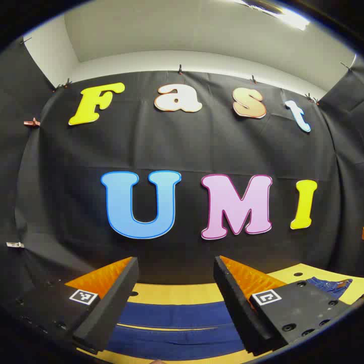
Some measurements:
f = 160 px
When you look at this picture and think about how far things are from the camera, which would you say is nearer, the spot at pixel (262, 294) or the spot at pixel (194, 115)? The closer one is the spot at pixel (262, 294).
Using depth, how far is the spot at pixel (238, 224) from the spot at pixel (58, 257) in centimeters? Around 93.7 cm.
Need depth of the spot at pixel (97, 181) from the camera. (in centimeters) The camera is 65.6 cm from the spot at pixel (97, 181).
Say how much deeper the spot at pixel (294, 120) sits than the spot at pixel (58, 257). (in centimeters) It's 22.2 cm deeper.
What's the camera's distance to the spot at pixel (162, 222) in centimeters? It's 66.1 cm away.
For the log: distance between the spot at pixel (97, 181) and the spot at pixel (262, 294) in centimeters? About 73.2 cm, straight-line.
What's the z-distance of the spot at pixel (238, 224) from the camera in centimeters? 68.4 cm.
